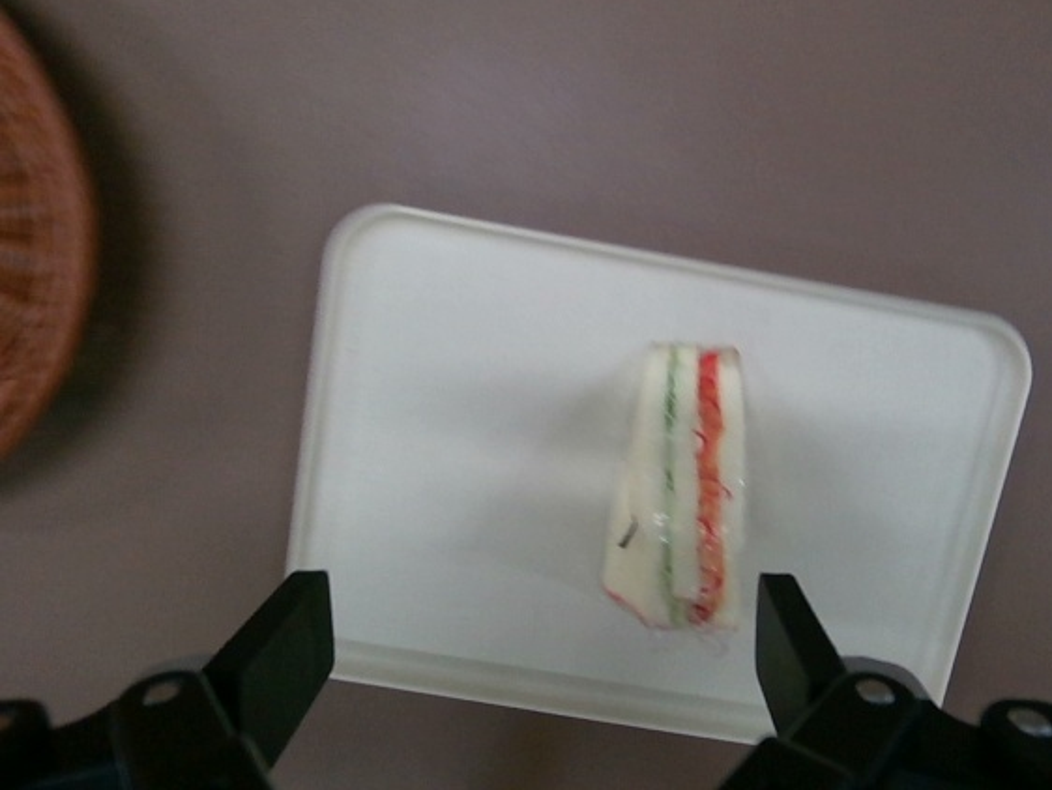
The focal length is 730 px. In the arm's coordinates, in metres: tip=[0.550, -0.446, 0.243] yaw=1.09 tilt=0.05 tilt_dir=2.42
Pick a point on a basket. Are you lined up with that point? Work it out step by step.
Basket: at (43, 326)
Where the gripper would land: (574, 397)
Gap right in the image ≈ -0.251 m
Gap up in the image ≈ 0.045 m
Image right, in the arm's axes = (cos(yaw), sin(yaw)) = (cos(1.09), sin(1.09)) = (0.462, 0.887)
Image up, in the arm's axes = (-sin(yaw), cos(yaw)) = (-0.887, 0.462)
Move = gap right × image right + gap up × image up = -0.251 × (0.462, 0.887) + 0.045 × (-0.887, 0.462) = (-0.156, -0.202) m
New position = tip + move = (0.550, -0.446) + (-0.156, -0.202) = (0.394, -0.648) m
Length of the move = √((-0.156)² + (-0.202)²) = 0.255 m
Lined up (within 0.02 m)? 0.255 ≥ 0.02, so no
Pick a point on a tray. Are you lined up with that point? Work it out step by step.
Tray: at (480, 349)
Where the gripper would land: (574, 397)
Gap right in the image ≈ -0.051 m
Gap up in the image ≈ 0.028 m
Image right, in the arm's axes = (cos(yaw), sin(yaw)) = (cos(1.09), sin(1.09)) = (0.462, 0.887)
Image up, in the arm's axes = (-sin(yaw), cos(yaw)) = (-0.887, 0.462)
Move = gap right × image right + gap up × image up = -0.051 × (0.462, 0.887) + 0.028 × (-0.887, 0.462) = (-0.048, -0.032) m
New position = tip + move = (0.550, -0.446) + (-0.048, -0.032) = (0.502, -0.478) m
Length of the move = √((-0.048)² + (-0.032)²) = 0.058 m
Lined up (within 0.02 m)? 0.058 ≥ 0.02, so no
